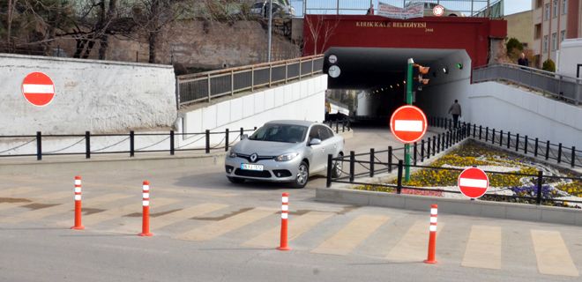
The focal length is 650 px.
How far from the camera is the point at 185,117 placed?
23.8 metres

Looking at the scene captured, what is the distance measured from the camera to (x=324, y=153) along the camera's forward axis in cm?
1738

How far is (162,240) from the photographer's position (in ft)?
31.6

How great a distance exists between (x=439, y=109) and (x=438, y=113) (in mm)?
267

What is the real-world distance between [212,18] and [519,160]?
1538 centimetres

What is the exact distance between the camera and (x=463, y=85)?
131 ft

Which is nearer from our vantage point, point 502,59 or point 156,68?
point 156,68

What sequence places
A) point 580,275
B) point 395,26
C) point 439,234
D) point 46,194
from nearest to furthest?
point 580,275 → point 439,234 → point 46,194 → point 395,26

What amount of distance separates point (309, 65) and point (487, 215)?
74.3ft

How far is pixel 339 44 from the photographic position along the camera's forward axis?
39.2 m

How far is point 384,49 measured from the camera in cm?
4019

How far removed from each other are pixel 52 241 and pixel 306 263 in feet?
12.1

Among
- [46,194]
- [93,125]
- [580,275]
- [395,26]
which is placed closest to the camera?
[580,275]

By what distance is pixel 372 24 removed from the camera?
38969 millimetres

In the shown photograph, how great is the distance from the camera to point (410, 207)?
13625 millimetres

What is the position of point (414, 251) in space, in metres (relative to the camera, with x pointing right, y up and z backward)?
(1.77, -1.59, -9.42)

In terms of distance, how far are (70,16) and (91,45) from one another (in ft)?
5.43

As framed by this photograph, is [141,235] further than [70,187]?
No

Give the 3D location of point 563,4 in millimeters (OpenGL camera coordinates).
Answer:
(27969, 13962, -67062)

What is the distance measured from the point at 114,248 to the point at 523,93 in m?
25.6

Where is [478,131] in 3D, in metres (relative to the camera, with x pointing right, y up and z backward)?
(9.74, 0.48, -34.03)

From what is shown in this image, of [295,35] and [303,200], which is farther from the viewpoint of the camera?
[295,35]

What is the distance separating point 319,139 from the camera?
17.0 meters
